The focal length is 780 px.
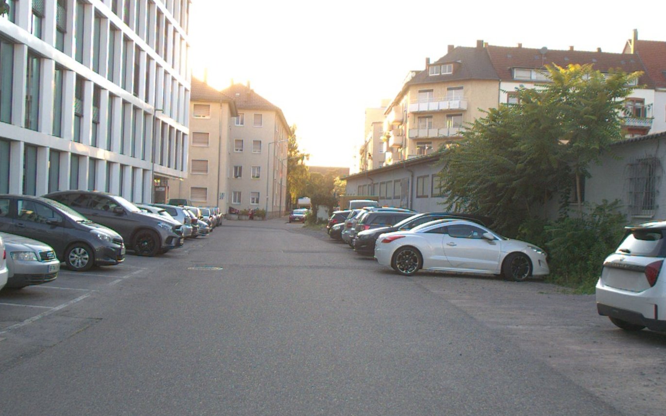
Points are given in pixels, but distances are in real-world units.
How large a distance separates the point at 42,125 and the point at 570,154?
21.7 meters

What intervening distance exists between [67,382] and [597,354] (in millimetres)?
5407

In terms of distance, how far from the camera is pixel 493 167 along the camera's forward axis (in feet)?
72.6

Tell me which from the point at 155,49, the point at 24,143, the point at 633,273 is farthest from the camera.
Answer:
the point at 155,49

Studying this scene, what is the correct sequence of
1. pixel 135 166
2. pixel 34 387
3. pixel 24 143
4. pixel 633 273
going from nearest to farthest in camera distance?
pixel 34 387, pixel 633 273, pixel 24 143, pixel 135 166

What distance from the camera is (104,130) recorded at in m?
39.6

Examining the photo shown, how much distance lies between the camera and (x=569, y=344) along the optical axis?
8941mm

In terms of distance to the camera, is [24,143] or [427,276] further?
[24,143]

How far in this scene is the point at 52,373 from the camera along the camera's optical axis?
23.2 feet

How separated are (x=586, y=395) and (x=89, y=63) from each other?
34.1 meters

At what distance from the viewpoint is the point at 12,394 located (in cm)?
624

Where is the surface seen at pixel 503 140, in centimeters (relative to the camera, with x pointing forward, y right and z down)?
(2247, 488, -184)

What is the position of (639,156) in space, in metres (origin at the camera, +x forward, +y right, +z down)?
(17.93, 7.00, -1.13)

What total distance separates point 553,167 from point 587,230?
307cm

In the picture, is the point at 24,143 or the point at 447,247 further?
the point at 24,143

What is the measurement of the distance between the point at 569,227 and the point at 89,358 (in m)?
14.1

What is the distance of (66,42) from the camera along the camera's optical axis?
34.0 metres

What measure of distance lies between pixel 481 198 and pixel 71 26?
65.9 ft

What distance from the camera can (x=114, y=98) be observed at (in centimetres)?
4214

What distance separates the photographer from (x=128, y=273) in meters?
16.7

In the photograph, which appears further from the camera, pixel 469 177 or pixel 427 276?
pixel 469 177

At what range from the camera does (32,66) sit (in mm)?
30348

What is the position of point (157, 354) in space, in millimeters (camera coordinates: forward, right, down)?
(7929, -1781, 1421)
